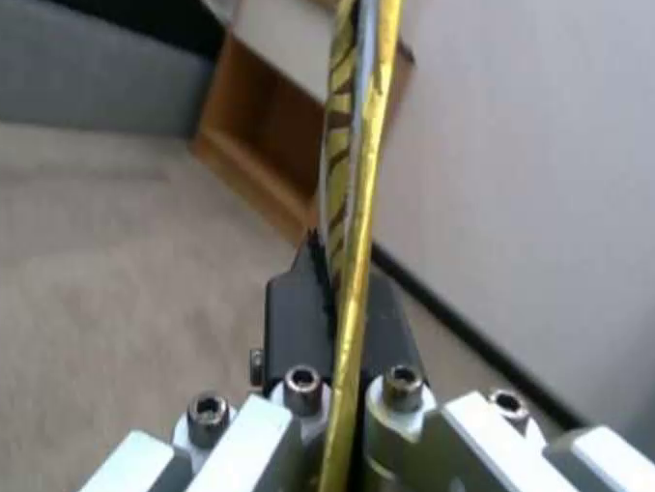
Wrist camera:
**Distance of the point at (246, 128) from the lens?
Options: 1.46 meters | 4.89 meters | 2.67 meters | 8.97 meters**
1.46 meters

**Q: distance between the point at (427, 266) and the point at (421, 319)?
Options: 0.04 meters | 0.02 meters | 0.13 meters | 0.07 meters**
0.13 meters

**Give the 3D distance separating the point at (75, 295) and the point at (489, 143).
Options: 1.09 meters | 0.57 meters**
1.09 meters

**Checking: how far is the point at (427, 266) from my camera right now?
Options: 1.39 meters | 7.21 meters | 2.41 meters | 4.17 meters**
1.39 meters

